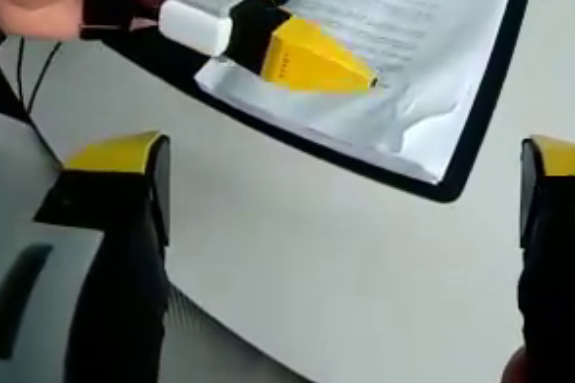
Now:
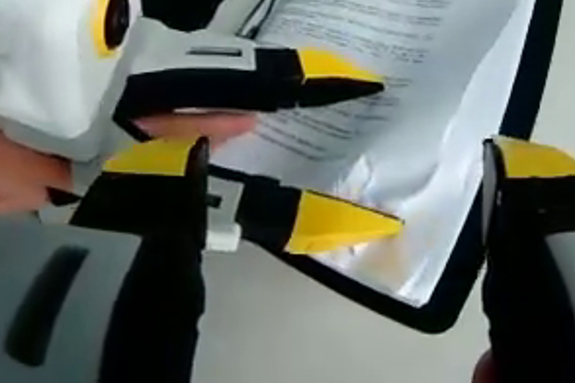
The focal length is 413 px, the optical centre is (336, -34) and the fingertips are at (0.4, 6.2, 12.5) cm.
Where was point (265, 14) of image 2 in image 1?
out of view
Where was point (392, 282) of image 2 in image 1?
[403, 162]
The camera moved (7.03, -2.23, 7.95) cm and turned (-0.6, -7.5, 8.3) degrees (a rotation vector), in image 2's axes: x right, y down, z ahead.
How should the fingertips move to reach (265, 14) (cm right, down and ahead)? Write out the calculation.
Same point in image 1: out of view, so can't triangulate
Depth: about 32.2 cm
Right of the camera: about -5.7 cm
Down from the camera: about 3.8 cm
From the fingertips = (right, down, depth) - fingertips = (-5.7, 3.8, 32.2) - (0.4, 6.2, 12.5) = (-6.1, -2.4, 19.7) cm
If I closed now, would that point be between the fingertips? no
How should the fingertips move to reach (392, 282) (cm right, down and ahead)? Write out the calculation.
Same point in image 1: (403, 162)
Lens distortion: too large to triangulate
Depth: about 13.2 cm
Right of the camera: about 2.3 cm
Down from the camera: about 13.0 cm
From the fingertips = (right, down, depth) - fingertips = (2.3, 13.0, 13.2) - (0.4, 6.2, 12.5) = (1.9, 6.8, 0.7) cm
If I closed now, would that point be between the fingertips? no
